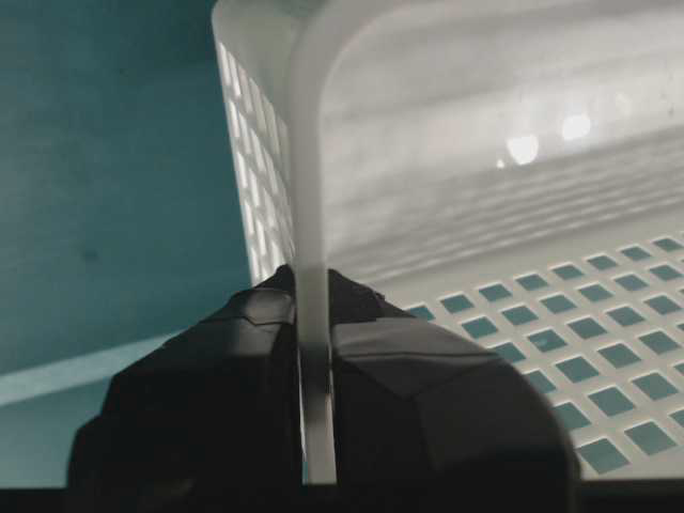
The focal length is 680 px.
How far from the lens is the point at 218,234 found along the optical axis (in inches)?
9.94

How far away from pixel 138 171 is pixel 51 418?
108 millimetres

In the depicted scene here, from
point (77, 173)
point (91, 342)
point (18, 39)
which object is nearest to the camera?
point (18, 39)

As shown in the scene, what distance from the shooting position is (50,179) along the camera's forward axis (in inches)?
8.78

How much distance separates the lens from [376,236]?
0.243 metres

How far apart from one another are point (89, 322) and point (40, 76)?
0.298 ft

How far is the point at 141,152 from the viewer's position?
0.229 m

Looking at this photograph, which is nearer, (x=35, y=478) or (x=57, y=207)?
(x=57, y=207)

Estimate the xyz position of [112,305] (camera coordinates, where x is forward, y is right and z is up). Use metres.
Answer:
(0.252, -0.080, -0.018)

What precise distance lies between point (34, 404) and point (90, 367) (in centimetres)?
2.7

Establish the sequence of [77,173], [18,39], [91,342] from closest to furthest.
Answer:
[18,39], [77,173], [91,342]

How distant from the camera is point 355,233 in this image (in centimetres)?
24.0

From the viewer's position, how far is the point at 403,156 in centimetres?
22.9

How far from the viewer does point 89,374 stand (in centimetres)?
26.2

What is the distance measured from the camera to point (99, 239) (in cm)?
23.9

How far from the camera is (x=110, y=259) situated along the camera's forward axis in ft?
0.797

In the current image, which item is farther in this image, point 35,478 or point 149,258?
point 35,478

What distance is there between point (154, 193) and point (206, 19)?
0.202 feet

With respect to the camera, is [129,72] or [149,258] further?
[149,258]

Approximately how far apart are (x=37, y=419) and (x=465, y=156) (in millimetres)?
191

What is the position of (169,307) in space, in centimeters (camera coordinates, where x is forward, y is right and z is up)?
(25.9, -6.0, -2.0)

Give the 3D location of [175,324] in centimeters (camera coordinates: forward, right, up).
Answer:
(26.3, -5.9, -2.7)
